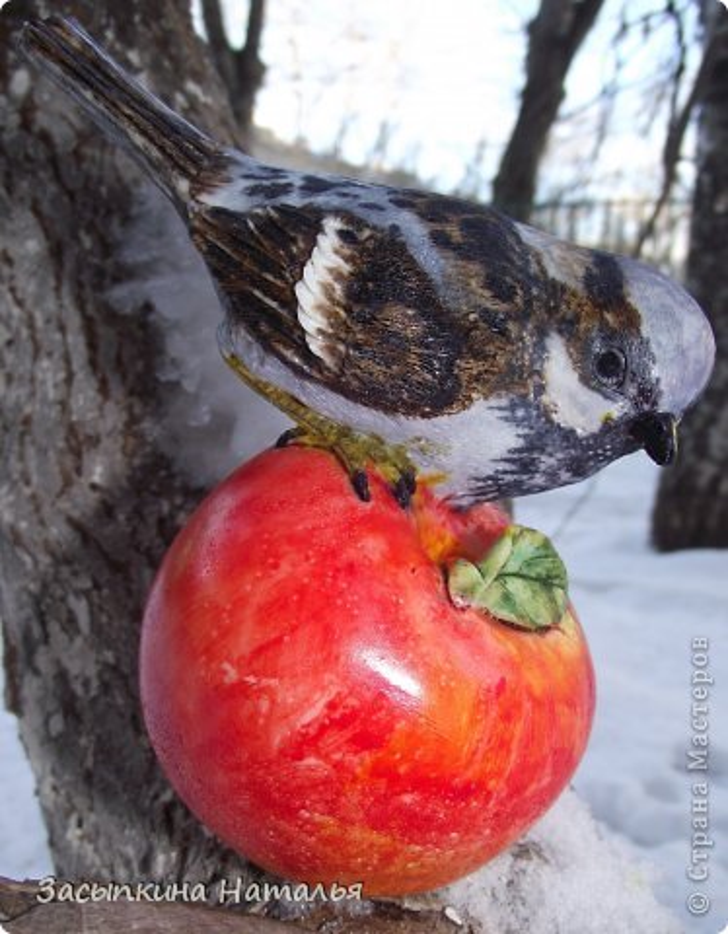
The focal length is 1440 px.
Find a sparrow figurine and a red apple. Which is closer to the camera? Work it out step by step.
Sparrow figurine: at (413, 308), depth ≈ 27.0 cm
Red apple: at (353, 682), depth ≈ 24.2 cm
Compare the depths: 24.2 < 27.0
Closer: red apple
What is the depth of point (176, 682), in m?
0.252
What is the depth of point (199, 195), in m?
0.285
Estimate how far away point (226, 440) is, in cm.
33.5
